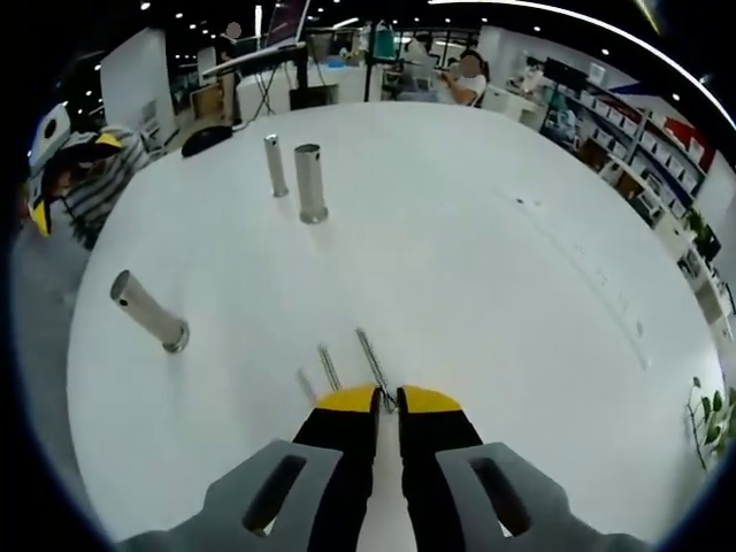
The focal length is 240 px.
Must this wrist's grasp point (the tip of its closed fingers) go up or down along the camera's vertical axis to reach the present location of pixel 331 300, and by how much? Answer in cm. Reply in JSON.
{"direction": "up", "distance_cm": 4.8}

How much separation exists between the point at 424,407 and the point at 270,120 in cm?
56.6

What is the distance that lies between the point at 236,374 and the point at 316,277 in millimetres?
85

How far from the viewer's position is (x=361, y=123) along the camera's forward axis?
37.9 cm

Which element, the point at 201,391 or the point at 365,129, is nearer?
the point at 201,391

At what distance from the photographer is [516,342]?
0.146 m

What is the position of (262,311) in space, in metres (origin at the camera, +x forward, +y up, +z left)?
(0.146, -0.020, 0.077)

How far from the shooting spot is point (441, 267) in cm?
18.0

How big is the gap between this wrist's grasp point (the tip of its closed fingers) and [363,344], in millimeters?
31

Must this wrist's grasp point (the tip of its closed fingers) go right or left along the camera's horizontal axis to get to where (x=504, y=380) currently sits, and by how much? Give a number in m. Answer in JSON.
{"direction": "right", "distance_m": 0.073}

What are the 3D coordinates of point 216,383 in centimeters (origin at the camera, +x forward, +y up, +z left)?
(11.2, -6.2, 9.8)

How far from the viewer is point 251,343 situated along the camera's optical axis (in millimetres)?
131

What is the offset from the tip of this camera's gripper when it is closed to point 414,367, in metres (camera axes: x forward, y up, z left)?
(0.007, 0.012, -0.015)

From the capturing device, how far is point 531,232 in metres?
0.222

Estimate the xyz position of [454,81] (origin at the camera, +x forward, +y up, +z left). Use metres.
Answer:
(1.439, 1.642, -0.611)

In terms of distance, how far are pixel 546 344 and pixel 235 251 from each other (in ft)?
0.834

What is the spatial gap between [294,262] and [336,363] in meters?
0.082

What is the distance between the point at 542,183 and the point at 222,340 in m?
0.458

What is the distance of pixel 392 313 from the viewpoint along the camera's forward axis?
0.503 ft

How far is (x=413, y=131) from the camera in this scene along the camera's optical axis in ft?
1.215

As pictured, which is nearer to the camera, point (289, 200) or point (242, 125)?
point (289, 200)

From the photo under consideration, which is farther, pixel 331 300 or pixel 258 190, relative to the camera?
pixel 258 190

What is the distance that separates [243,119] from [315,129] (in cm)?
186.1

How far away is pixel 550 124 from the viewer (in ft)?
8.067

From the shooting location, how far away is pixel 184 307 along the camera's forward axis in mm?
138

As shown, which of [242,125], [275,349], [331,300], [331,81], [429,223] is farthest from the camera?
[331,81]

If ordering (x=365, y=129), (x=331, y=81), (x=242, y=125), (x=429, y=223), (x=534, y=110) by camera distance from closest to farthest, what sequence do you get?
(x=429, y=223), (x=365, y=129), (x=242, y=125), (x=331, y=81), (x=534, y=110)
